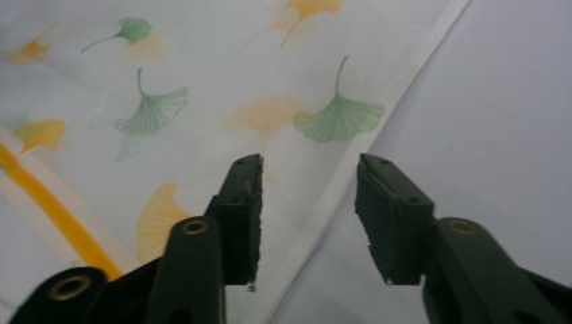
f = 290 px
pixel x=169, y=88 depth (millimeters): 217
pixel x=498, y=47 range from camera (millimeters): 192
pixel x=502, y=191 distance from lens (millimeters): 145
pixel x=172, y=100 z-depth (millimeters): 210
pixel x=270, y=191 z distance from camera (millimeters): 162
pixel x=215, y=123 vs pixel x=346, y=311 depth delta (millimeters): 65
